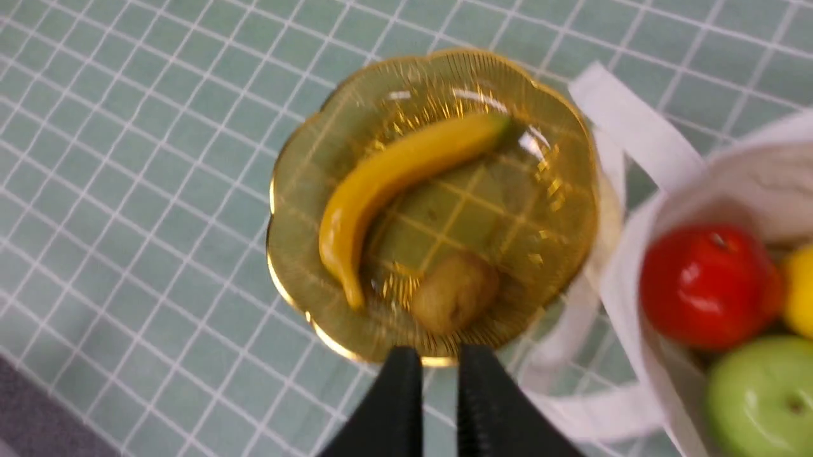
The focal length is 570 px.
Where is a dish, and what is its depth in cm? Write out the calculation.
Location: (571, 209)
Edge pixels: (314, 331), (550, 88)
Size in pixels = √((550 - 314)² + (331 - 88)²) = 339 px
Actual size ≈ 23.0 cm
Distance from the camera = focal length × actual size / size in pixels = 570 × 23.0 / 339 = 38.7 cm
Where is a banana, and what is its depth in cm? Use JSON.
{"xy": [393, 177], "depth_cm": 41.0}
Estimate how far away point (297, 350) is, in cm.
42.1
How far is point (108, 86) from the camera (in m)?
0.52
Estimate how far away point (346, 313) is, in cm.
38.9
